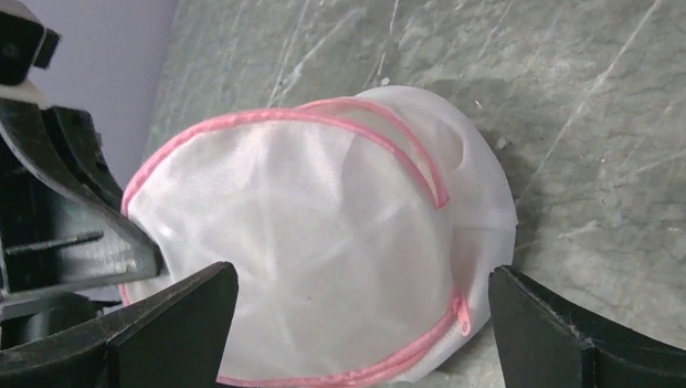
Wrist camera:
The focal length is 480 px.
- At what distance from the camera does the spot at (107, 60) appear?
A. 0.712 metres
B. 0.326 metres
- A
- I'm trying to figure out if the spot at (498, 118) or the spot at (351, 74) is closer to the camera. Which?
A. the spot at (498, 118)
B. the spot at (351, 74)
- A
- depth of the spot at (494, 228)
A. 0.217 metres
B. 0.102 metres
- A
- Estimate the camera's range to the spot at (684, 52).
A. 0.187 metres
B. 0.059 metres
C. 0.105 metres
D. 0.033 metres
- A
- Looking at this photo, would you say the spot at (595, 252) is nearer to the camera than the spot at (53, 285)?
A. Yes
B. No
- A
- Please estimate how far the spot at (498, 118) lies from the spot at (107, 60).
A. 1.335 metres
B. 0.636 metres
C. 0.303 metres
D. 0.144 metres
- B
